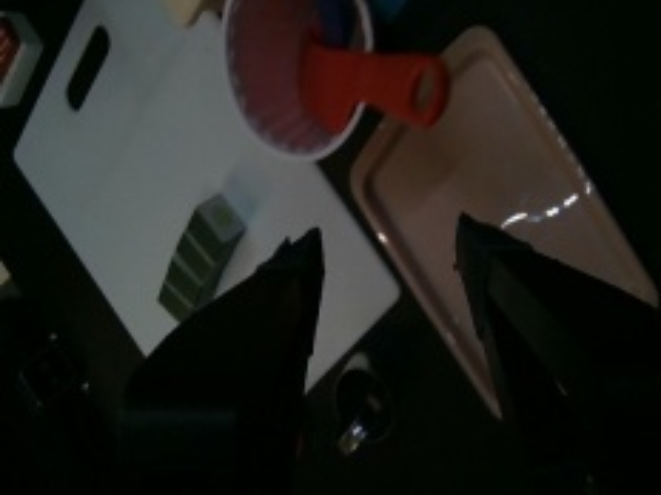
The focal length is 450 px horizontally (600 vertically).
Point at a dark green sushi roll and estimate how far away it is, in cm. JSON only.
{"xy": [200, 251], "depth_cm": 41.0}
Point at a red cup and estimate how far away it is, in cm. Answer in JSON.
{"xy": [280, 35], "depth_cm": 28.9}
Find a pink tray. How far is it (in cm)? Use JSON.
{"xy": [508, 186], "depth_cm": 34.3}
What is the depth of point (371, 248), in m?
0.390
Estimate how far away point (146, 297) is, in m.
0.488
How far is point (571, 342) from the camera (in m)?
0.079
